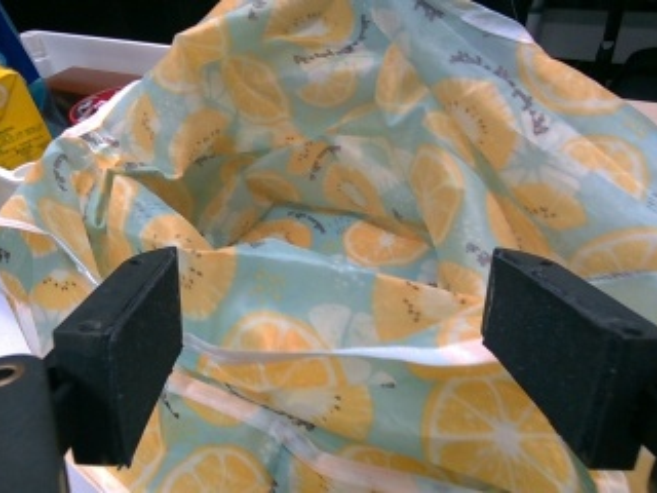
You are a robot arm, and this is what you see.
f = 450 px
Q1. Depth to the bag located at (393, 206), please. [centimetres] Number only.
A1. 26.4

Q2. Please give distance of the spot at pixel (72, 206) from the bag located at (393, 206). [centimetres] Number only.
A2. 16.9

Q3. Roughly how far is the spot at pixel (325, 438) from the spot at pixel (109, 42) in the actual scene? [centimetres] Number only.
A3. 40.5

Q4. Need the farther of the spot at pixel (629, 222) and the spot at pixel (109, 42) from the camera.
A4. spot at pixel (109, 42)

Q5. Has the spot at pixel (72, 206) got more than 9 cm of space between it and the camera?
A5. yes

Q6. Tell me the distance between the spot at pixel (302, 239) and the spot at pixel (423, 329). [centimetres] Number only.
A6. 15.2

